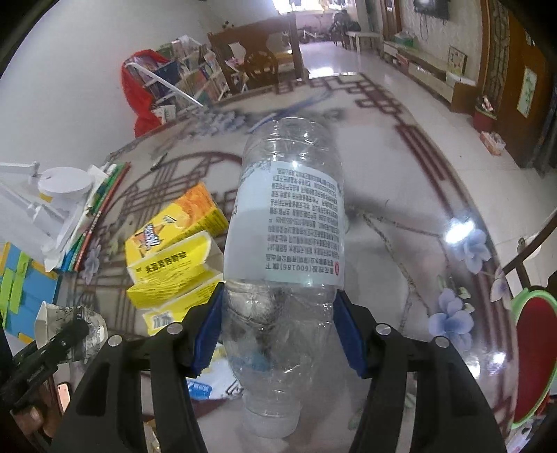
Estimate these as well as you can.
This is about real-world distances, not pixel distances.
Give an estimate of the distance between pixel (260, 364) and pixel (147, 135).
I get 67.9cm.

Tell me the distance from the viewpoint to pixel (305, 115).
That's 33.2cm.

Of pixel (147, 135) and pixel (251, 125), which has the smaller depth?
Pixel (251, 125) is nearer.

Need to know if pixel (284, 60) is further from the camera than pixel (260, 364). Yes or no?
Yes

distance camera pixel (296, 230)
It's roughly 8.1cm from the lens.

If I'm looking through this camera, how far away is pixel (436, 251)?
It's 16.8cm away.

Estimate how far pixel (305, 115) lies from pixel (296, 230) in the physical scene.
Looks like 32.8cm.

